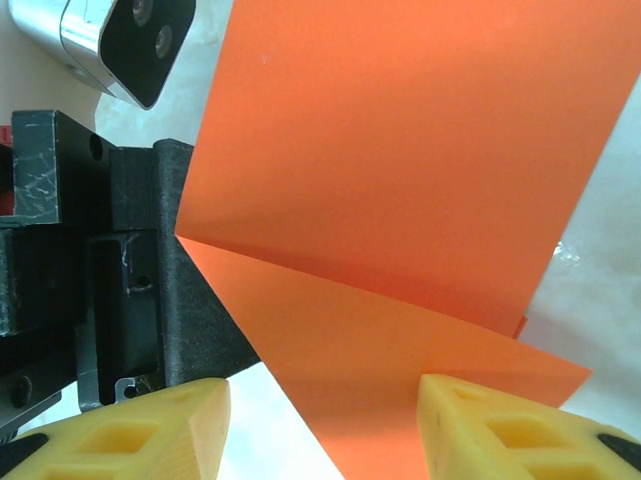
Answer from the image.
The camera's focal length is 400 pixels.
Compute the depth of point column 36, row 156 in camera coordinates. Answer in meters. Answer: About 0.063 meters
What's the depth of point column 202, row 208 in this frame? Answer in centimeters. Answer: About 7.6 centimeters
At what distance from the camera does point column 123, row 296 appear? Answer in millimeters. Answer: About 79 millimeters
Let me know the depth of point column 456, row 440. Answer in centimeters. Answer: About 6.9 centimeters
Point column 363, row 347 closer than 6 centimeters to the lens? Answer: Nope
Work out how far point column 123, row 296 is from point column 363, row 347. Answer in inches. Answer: About 2.0 inches
